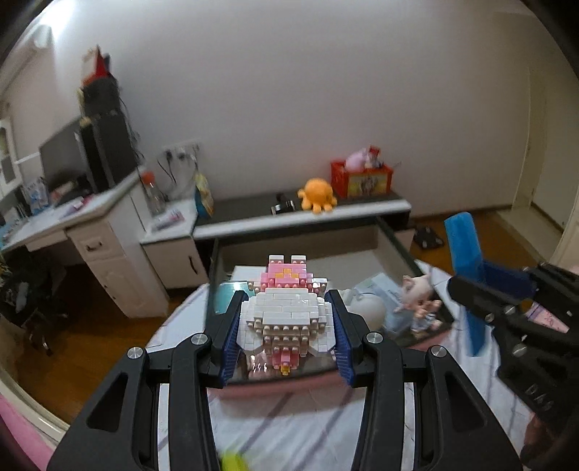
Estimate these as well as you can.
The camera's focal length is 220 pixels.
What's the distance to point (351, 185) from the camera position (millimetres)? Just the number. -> 1145
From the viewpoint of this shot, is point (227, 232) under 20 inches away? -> No
